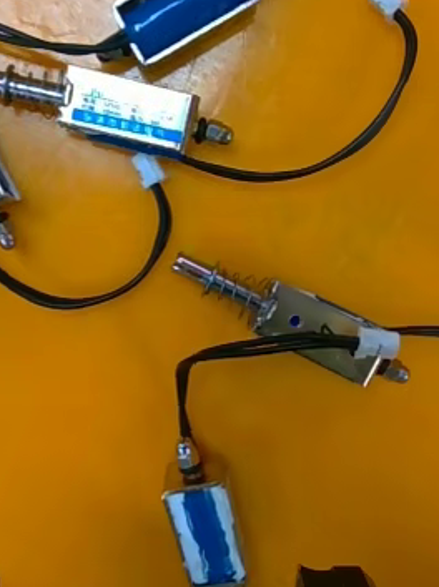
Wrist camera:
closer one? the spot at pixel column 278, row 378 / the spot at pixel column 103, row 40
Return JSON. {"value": "spot at pixel column 103, row 40"}
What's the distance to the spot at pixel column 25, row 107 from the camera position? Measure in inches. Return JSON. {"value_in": 6.1}
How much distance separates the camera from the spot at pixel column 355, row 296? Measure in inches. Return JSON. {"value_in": 6.5}
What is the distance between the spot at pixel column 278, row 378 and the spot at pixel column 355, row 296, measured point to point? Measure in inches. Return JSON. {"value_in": 1.1}
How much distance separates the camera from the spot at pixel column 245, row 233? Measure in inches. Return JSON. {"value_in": 6.4}
